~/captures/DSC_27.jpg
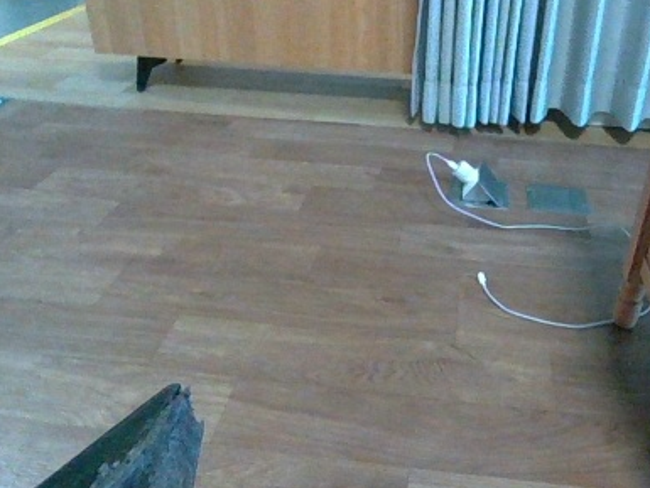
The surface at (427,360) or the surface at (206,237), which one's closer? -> The surface at (427,360).
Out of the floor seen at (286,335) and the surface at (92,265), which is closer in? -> The floor seen at (286,335).
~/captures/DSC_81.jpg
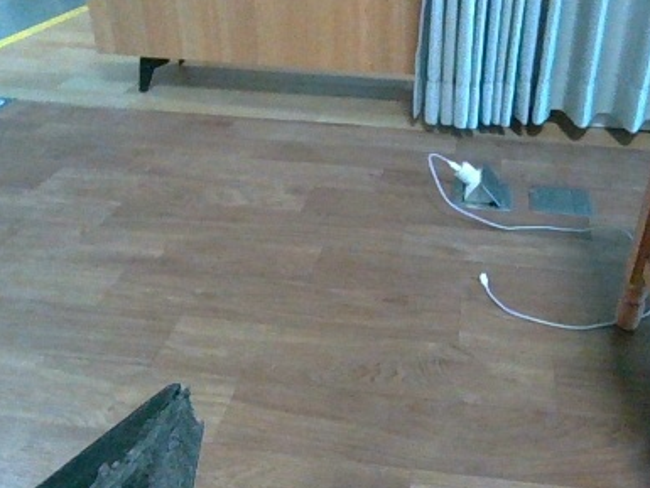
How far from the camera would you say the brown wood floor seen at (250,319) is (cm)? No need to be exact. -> 103cm.
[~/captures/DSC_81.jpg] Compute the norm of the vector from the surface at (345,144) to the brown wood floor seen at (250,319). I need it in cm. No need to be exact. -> 68cm.
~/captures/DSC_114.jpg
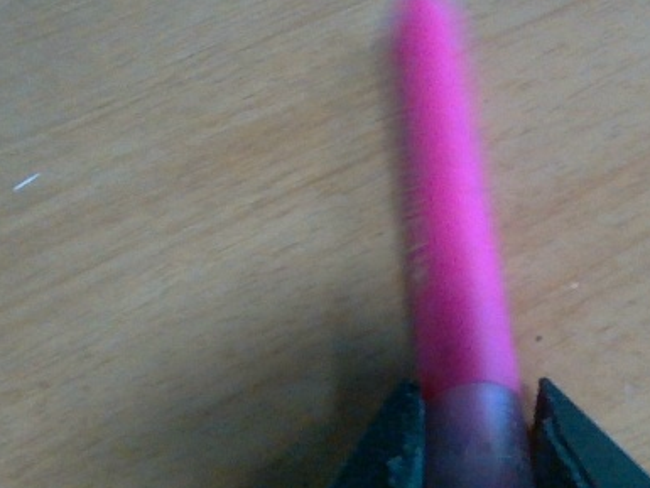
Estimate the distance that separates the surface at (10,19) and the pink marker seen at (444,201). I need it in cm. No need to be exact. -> 14cm.
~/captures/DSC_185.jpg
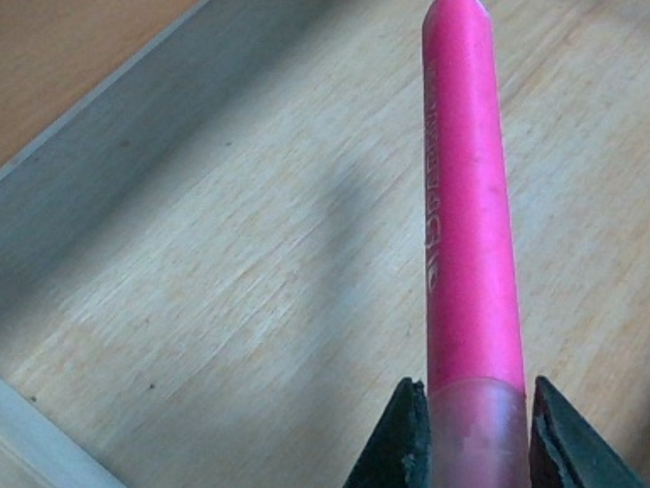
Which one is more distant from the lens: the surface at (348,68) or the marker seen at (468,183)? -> The surface at (348,68).
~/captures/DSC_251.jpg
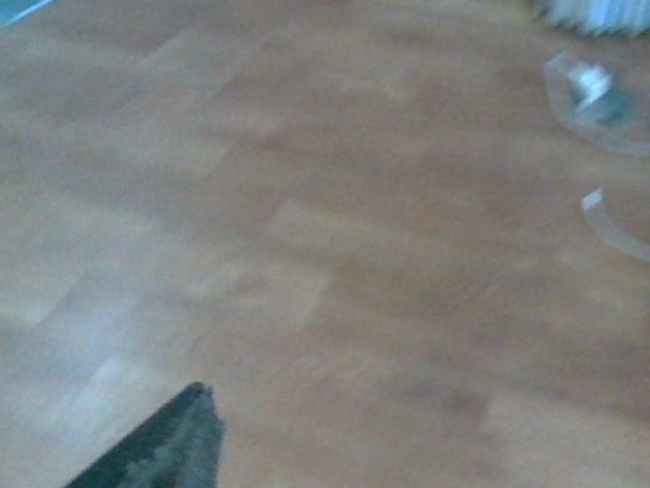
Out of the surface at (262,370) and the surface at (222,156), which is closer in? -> The surface at (262,370).
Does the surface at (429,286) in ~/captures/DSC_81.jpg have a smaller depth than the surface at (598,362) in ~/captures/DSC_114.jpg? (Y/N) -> N.
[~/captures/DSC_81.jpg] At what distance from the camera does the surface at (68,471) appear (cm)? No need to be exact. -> 8cm.
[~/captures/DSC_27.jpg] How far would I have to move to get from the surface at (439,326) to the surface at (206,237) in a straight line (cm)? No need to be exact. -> 47cm.
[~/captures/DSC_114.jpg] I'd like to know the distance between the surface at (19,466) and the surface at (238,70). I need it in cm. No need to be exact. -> 10cm.
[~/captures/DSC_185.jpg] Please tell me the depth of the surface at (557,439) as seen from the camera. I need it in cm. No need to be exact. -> 8cm.
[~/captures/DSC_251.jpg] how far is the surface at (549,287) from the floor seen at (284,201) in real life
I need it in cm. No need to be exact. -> 42cm.
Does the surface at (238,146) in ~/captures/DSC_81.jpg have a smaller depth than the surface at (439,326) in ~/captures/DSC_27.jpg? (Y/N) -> N.
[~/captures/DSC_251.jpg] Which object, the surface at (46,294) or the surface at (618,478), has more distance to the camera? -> The surface at (46,294).
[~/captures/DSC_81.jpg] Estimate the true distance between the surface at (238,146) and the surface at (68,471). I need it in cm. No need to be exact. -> 154cm.
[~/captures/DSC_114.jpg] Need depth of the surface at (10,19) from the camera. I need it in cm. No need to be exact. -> 19cm.
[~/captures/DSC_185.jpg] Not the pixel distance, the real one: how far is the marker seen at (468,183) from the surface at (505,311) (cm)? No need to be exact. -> 3cm.
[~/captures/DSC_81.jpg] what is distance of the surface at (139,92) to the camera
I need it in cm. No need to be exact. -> 190cm.
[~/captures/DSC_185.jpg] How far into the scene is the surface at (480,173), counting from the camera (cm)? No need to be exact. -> 13cm.
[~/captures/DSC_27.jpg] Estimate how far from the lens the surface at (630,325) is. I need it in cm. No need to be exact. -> 98cm.
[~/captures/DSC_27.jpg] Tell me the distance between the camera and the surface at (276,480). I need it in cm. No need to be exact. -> 77cm.
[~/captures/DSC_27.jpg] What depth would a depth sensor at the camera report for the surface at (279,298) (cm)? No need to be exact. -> 107cm.
